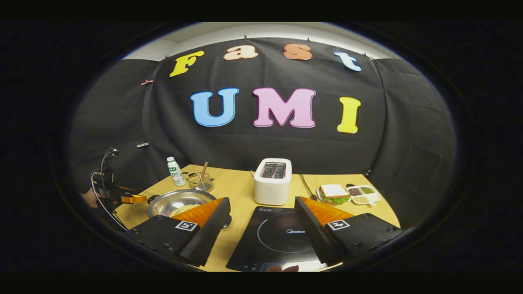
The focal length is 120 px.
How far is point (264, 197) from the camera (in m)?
0.40
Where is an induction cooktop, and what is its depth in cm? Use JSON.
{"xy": [278, 239], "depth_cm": 23.5}
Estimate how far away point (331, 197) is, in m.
0.40
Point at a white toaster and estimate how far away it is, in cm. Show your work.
Pixel: (272, 181)
Edges: (255, 180), (290, 182)
Apparent size = √((290 - 255)² + (182 - 180)²) = 35 px
True size ≈ 11.2 cm
Depth = focal length · true size / apparent size = 120 · 11.2 / 35 = 38.4 cm
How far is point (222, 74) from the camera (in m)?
0.58
